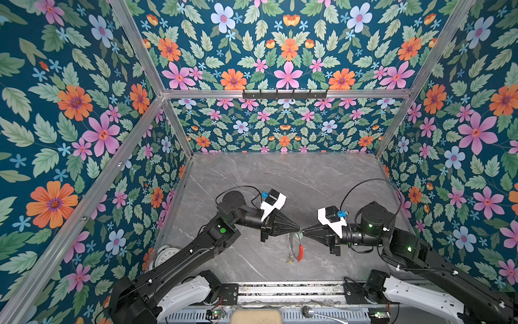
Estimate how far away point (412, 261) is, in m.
0.45
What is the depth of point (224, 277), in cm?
80.2
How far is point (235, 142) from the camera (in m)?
1.21
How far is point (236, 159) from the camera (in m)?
1.21
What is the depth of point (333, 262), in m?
0.83
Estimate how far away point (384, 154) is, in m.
1.23
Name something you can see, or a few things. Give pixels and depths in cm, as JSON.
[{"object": "aluminium base rail", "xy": [334, 293], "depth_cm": 76.5}]
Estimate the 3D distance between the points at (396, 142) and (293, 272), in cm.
88.8
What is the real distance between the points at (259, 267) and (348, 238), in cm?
45.8
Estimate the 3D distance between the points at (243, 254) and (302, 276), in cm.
26.5
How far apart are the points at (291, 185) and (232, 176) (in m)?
0.33
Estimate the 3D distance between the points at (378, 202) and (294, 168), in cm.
47.5
